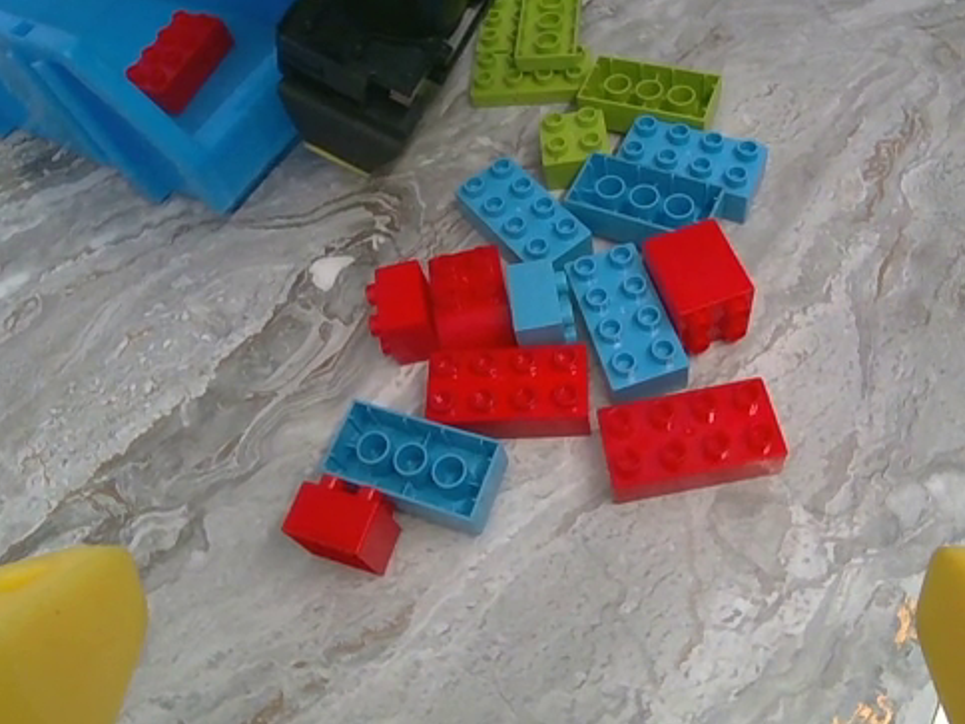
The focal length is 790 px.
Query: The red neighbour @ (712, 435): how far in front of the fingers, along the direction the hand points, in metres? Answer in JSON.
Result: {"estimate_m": 0.165}
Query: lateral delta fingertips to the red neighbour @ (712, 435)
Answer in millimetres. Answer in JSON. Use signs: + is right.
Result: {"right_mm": 68}
